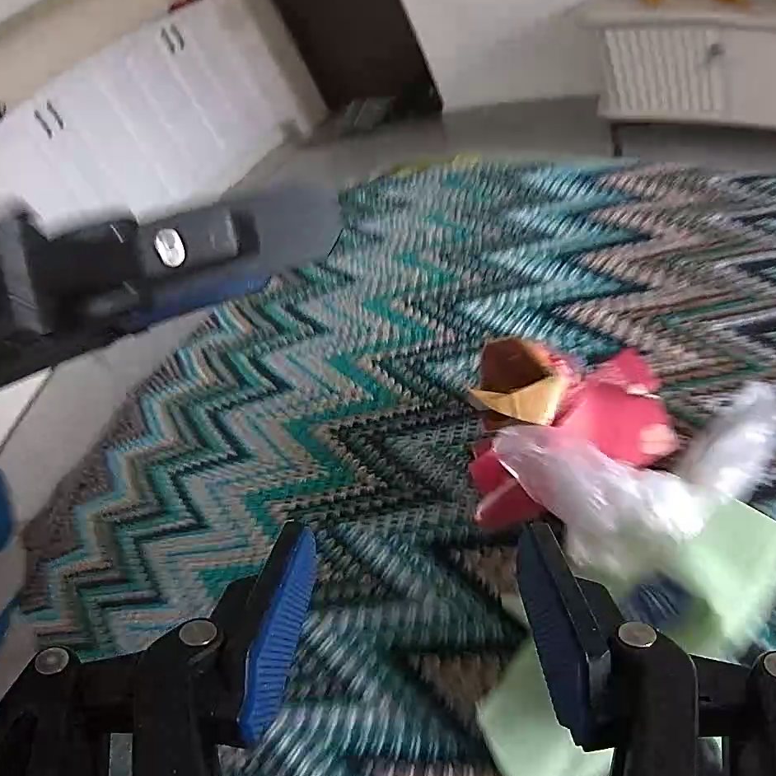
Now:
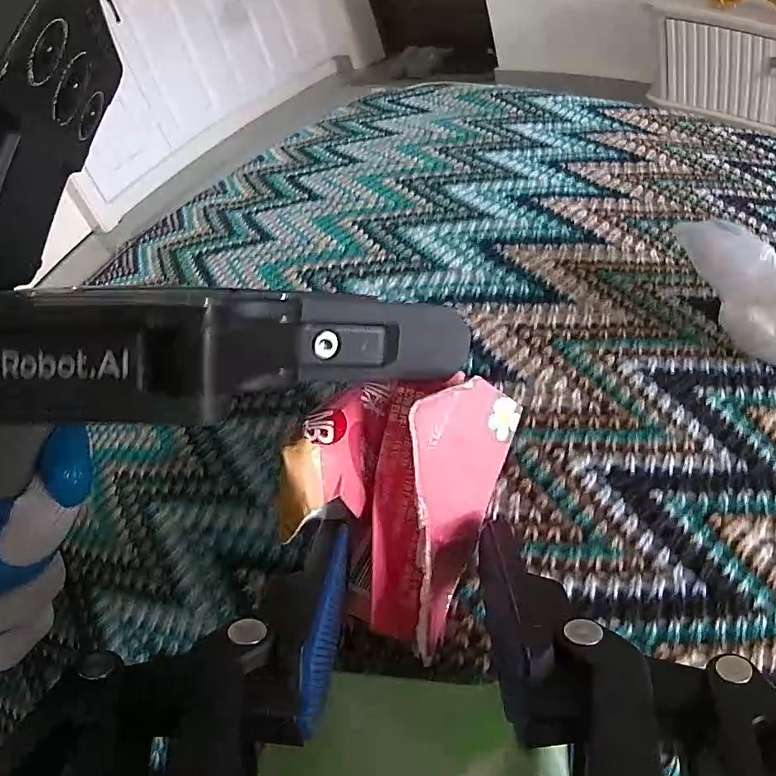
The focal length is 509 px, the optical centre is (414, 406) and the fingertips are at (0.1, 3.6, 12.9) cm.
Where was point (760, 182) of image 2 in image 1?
[771, 237]
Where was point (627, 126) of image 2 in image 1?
[625, 194]
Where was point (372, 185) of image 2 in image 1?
[380, 311]
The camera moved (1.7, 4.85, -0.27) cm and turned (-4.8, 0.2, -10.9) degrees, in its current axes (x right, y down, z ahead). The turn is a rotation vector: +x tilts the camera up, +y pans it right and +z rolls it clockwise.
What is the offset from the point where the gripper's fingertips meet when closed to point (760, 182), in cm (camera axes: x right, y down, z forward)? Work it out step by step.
Match in image 1: (771, 237)
Lens distortion: too large to triangulate
Estimated depth ≈ 19.7 cm
Right of the camera ≈ 17.8 cm
Down from the camera ≈ -11.5 cm
Offset = (right, down, depth) - fingertips = (17.8, -11.5, 19.7) - (0.1, 3.6, 12.9) = (17.7, -15.1, 6.8) cm
Between the fingers? no
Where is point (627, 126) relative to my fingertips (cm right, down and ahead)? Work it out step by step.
Match in image 1: (625, 194)
Lens distortion: too large to triangulate
Estimated depth ≈ 25.0 cm
Right of the camera ≈ 12.7 cm
Down from the camera ≈ -16.7 cm
Offset = (right, down, depth) - fingertips = (12.7, -16.7, 25.0) - (0.1, 3.6, 12.9) = (12.6, -20.3, 12.1) cm
Between the fingers? no
